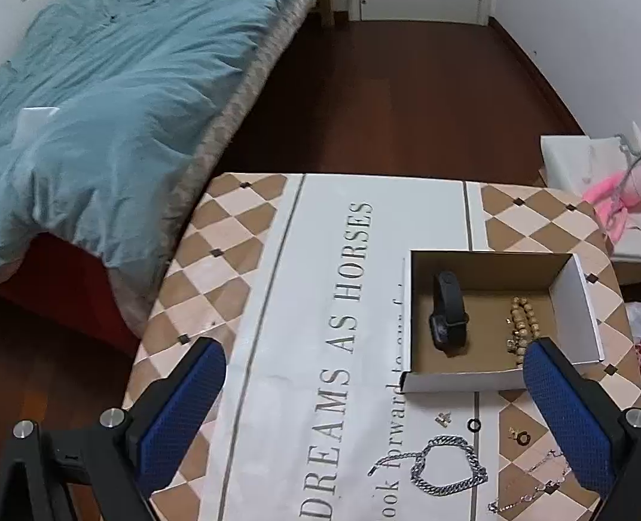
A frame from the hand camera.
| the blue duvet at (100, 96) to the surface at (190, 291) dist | 324 mm. |
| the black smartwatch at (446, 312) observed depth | 315 mm. |
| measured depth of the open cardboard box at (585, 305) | 275 mm. |
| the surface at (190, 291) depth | 423 mm. |
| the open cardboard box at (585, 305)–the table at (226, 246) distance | 409 mm. |
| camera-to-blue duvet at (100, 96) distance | 436 mm. |
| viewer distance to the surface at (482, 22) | 1876 mm. |
